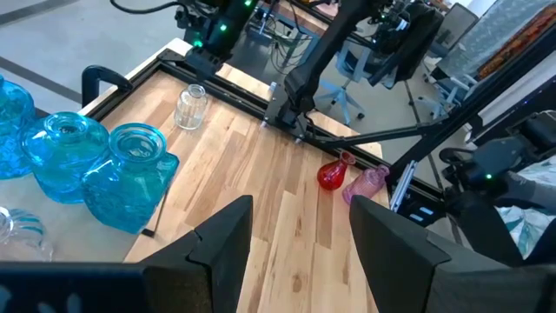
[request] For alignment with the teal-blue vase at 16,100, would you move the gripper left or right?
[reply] Left
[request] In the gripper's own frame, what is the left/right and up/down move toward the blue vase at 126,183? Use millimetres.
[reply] Left 147 mm and down 50 mm
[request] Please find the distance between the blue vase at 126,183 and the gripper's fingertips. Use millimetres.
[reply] Roughly 202 mm
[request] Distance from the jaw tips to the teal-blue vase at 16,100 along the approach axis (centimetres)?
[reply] Roughly 16.5 cm
